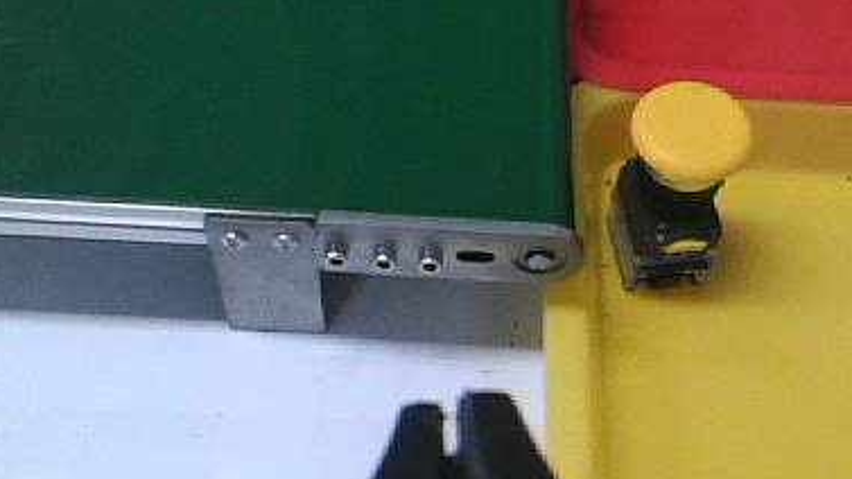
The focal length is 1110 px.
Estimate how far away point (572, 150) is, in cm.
35.6
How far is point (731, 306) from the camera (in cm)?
39.3
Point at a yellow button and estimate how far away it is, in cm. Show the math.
Location: (690, 127)
Opposite edges: (640, 155), (744, 110)
Size in pixels = √((744 - 640)² + (155 - 110)²) = 113 px
True size ≈ 3.6 cm
Distance = focal length · true size / size in pixels = 1110 · 3.6 / 113 = 35.4 cm
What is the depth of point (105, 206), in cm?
33.1
